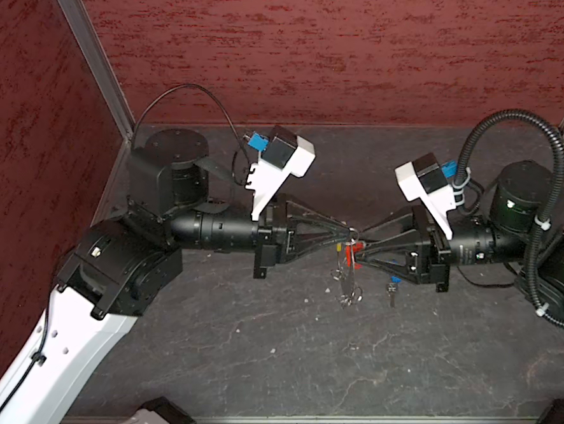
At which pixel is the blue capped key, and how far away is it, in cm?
(394, 280), 95.1 cm
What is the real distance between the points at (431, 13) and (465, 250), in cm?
65.7
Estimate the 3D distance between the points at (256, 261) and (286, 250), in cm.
4.2
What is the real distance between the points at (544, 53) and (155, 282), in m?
1.024
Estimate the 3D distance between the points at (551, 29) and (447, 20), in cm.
24.6
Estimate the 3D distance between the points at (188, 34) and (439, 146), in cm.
68.0
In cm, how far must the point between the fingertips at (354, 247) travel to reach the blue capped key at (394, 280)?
44.1
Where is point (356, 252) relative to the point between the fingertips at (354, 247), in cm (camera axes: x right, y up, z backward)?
0.1, -0.4, 1.3
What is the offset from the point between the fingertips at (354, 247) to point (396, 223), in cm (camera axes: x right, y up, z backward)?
5.0, 2.9, 0.0
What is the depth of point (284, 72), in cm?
112.9
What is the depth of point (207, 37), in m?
1.059
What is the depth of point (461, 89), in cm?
117.5
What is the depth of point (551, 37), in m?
1.059
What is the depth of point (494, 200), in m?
0.493
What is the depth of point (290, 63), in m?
1.113
